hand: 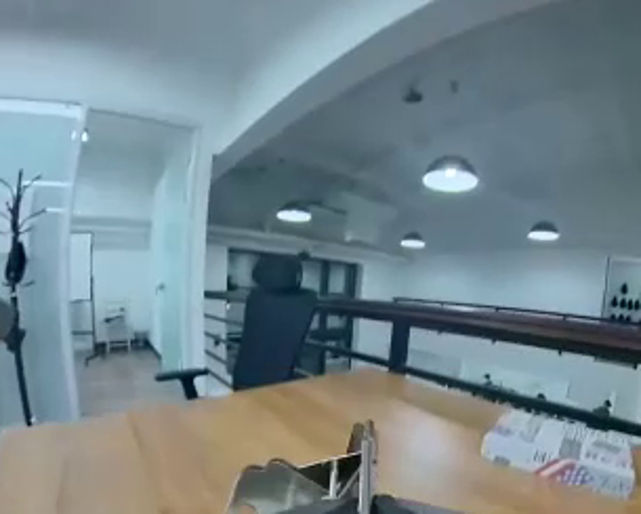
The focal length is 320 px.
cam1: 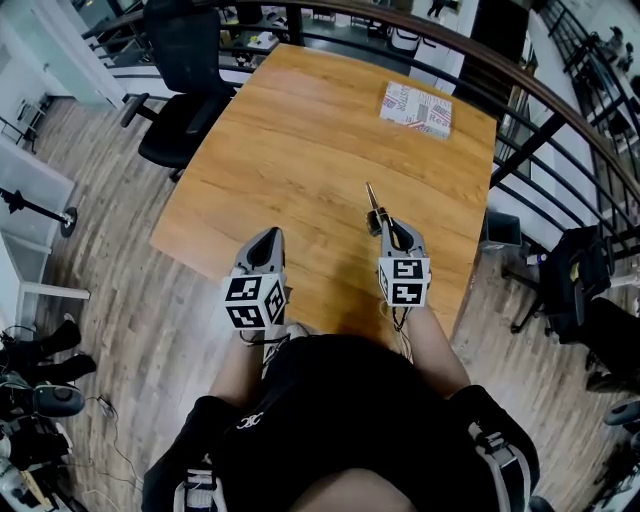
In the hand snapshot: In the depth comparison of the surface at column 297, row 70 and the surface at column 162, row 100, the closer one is the surface at column 297, row 70.
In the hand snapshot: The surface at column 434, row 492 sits 0.35 m from the camera.
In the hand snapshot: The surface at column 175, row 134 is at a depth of 3.12 m.
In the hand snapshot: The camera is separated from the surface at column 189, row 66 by 2.94 m.
